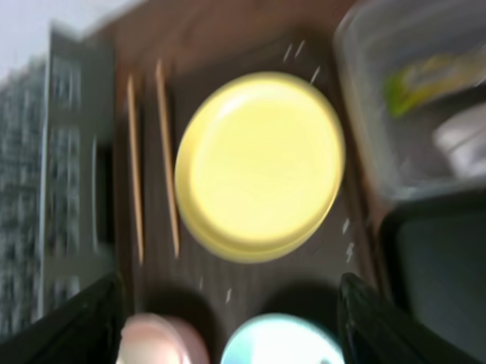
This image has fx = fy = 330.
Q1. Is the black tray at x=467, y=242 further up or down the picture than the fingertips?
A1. Up.

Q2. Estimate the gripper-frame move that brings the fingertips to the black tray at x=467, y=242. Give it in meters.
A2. 0.183m right, 0.076m down and 0.137m forward.

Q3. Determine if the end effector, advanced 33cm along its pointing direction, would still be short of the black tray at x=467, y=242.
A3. No.

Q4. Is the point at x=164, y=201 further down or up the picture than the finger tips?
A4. Up.

